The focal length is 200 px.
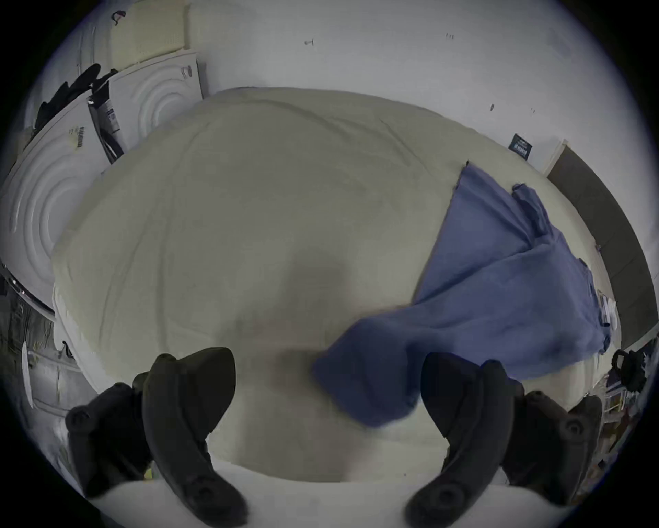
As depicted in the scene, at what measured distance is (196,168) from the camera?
22.9cm

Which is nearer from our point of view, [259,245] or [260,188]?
[259,245]

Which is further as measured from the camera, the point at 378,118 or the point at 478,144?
the point at 478,144

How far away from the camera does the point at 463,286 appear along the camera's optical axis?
15.7 centimetres

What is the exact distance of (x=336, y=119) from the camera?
35.1 cm

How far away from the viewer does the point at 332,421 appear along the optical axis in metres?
0.101

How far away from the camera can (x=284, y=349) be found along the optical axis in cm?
12.4

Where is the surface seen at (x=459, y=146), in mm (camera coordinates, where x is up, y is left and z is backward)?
(322, -353, -388)

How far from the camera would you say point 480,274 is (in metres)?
0.167

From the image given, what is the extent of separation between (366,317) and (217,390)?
0.351ft

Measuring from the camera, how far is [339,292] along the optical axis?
14.9 cm

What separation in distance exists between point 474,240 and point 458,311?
105mm

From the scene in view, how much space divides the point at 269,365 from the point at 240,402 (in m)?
0.035

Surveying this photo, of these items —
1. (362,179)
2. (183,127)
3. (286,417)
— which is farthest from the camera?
(183,127)

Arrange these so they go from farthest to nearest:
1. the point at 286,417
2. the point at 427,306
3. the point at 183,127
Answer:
the point at 183,127, the point at 427,306, the point at 286,417

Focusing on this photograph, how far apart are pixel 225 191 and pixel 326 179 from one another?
4.84 inches

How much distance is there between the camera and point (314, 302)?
0.470ft

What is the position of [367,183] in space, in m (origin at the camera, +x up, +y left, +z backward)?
(0.100, -0.046, -0.223)

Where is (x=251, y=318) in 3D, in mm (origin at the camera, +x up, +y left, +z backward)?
(-39, 58, -132)

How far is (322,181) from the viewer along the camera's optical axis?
0.218 metres

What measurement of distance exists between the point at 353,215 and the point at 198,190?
0.646 ft

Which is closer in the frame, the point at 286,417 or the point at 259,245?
the point at 286,417
